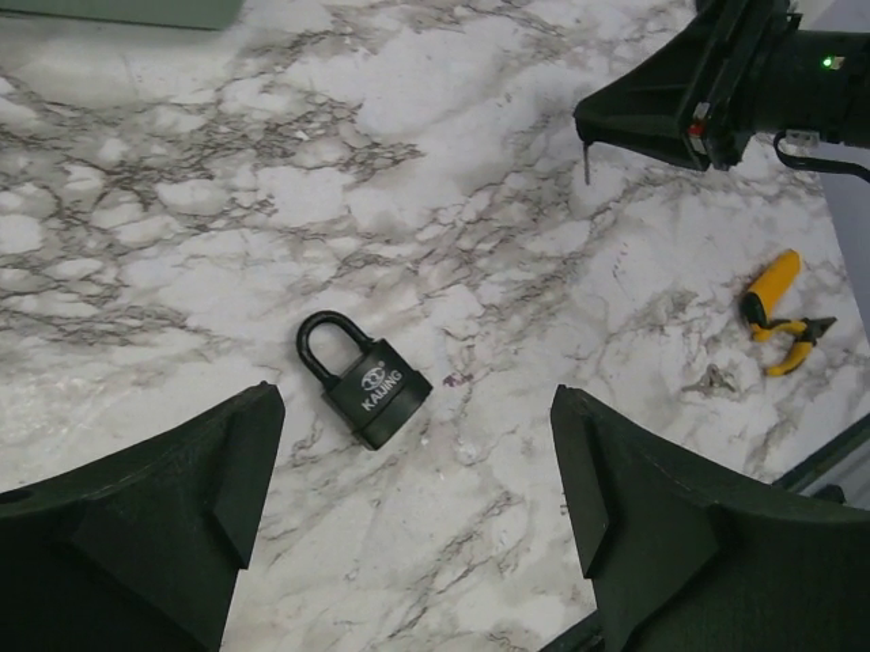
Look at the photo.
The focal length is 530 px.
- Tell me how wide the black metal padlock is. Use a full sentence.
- To fit around the black metal padlock, the fingers should spread 5.0 cm.
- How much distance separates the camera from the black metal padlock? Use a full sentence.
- The image puts the black metal padlock at a depth of 32.9 cm.
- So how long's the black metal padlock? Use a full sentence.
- The physical length of the black metal padlock comes to roughly 8.8 cm.
